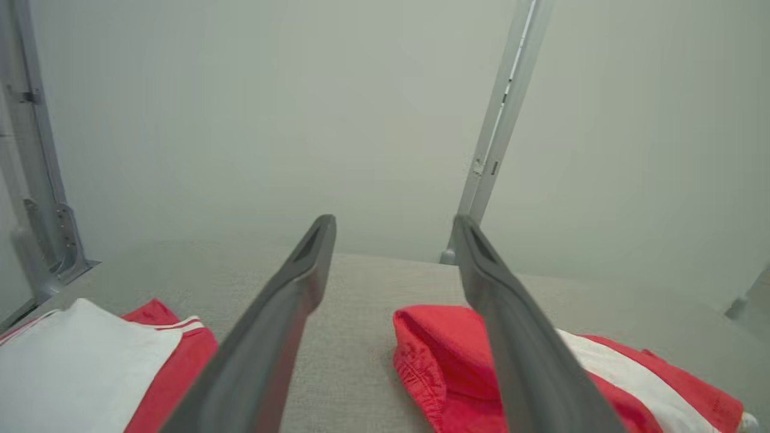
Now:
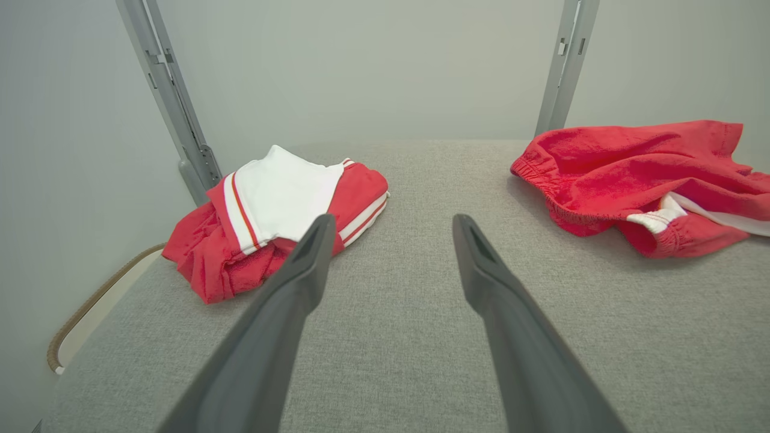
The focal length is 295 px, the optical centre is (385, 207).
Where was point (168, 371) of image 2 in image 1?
out of view
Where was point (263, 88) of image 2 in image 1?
[154, 152]
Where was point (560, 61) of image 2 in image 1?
[474, 178]
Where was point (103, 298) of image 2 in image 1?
out of view
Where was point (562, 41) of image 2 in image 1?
[477, 161]
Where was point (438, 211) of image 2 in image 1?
[301, 413]
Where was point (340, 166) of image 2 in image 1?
[177, 332]
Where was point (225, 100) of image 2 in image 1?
[102, 157]
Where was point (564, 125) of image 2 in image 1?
hidden
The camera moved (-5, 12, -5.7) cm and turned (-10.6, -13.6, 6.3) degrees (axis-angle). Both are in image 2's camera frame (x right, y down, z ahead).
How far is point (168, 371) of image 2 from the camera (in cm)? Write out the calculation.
Same point in image 1: out of view, so can't triangulate
Depth ~ 20.8 cm
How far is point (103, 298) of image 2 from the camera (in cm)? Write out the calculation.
Same point in image 1: out of view, so can't triangulate
Depth ~ 52.3 cm
